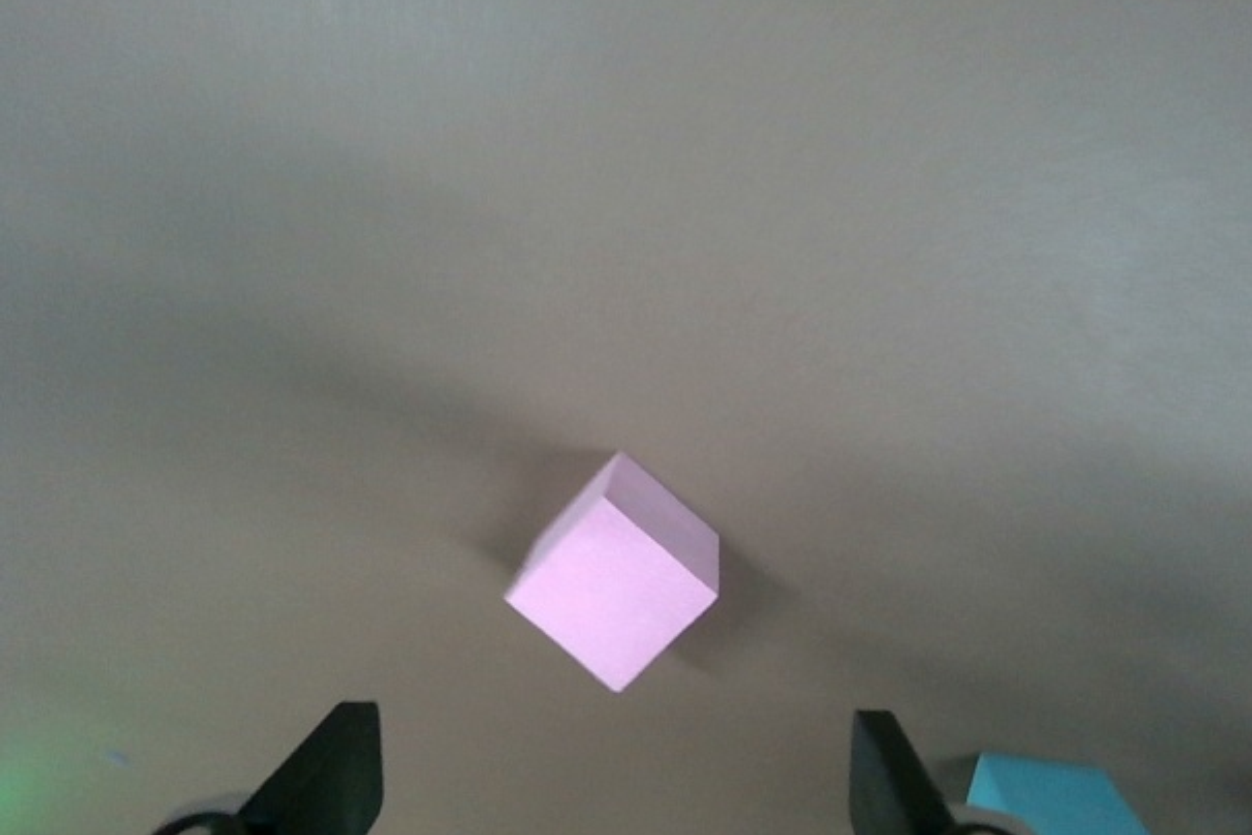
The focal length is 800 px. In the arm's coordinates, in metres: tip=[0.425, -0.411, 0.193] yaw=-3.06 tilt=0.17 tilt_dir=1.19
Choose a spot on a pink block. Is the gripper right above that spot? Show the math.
Pink block: at (622, 571)
Spot straight below the gripper: (678, 477)
Error right in the picture ≈ -0.018 m
Error up in the picture ≈ -0.019 m
Picture right, in the arm's axes = (cos(yaw), sin(yaw)) = (cos(-3.06), sin(-3.06)) = (-0.997, -0.082)
Picture up, in the arm's axes = (-sin(yaw), cos(yaw)) = (0.082, -0.997)
Move = error right · picture right + error up · picture up = -0.018 · (-0.997, -0.082) + (-0.019) · (0.082, -0.997) = (0.016, 0.020) m
Target = tip + move = (0.425, -0.411) + (0.016, 0.020) = (0.441, -0.391) m
Distance to move = √(0.016² + 0.020²) = 0.026 m
Lined up (within 0.02 m)? 0.026 ≥ 0.02, so no
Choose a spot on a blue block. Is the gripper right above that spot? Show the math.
Blue block: at (1085, 825)
Spot straight below the gripper: (678, 477)
Error right in the picture ≈ 0.172 m
Error up in the picture ≈ -0.139 m
Picture right, in the arm's axes = (cos(yaw), sin(yaw)) = (cos(-3.06), sin(-3.06)) = (-0.997, -0.082)
Picture up, in the arm's axes = (-sin(yaw), cos(yaw)) = (0.082, -0.997)
Move = error right · picture right + error up · picture up = 0.172 · (-0.997, -0.082) + (-0.139) · (0.082, -0.997) = (-0.183, 0.124) m
Target = tip + move = (0.425, -0.411) + (-0.183, 0.124) = (0.242, -0.287) m
Distance to move = √((-0.183)² + 0.124²) = 0.221 m
Lined up (within 0.02 m)? 0.221 ≥ 0.02, so no
